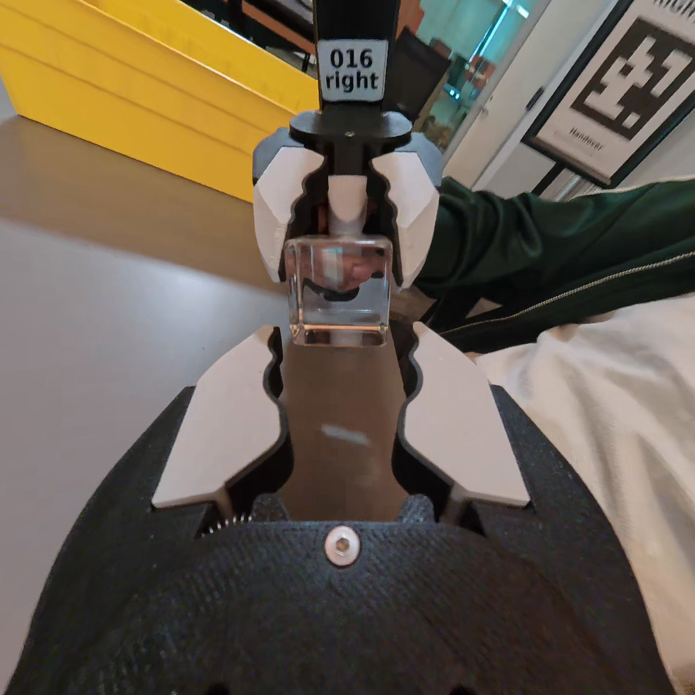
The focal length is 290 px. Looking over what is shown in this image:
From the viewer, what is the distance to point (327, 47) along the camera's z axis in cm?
16.2

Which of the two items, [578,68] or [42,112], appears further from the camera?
[578,68]

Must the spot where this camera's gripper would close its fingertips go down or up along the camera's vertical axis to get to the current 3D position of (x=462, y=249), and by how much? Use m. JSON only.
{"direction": "up", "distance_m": 0.105}

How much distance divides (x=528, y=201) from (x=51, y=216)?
1.532 ft

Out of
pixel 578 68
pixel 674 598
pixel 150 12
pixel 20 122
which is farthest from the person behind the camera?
pixel 578 68

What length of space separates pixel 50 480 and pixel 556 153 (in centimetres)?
100.4

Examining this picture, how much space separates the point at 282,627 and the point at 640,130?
1000mm

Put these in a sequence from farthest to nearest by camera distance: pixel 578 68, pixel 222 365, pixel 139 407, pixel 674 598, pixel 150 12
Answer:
pixel 578 68 > pixel 150 12 > pixel 674 598 > pixel 139 407 > pixel 222 365

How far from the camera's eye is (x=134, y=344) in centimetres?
17.8

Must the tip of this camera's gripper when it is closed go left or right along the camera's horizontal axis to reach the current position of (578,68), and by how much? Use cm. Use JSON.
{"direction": "right", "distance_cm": 49.7}

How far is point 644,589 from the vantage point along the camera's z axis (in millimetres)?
180

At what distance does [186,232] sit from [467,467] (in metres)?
0.287

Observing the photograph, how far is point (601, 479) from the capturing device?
20.4cm

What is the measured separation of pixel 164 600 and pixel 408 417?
0.060 m

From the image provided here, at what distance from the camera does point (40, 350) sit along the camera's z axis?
0.154m

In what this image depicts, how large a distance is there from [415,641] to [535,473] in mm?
43

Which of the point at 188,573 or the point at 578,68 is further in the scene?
the point at 578,68

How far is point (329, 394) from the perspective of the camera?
216 mm

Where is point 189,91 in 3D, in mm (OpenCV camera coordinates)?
(-134, -217, 246)

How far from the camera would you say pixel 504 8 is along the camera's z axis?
152.48 inches

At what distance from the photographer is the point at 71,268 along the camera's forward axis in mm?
191

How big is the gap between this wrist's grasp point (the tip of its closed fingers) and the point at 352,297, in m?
0.037

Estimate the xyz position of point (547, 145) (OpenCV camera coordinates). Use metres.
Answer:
(0.483, -0.489, 0.705)

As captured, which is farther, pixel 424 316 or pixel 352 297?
pixel 424 316

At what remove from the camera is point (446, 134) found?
376.5cm

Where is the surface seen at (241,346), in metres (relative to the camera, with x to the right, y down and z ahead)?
(-0.039, 0.000, 0.109)

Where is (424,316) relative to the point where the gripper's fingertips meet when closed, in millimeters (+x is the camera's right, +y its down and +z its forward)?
(120, -39, 304)
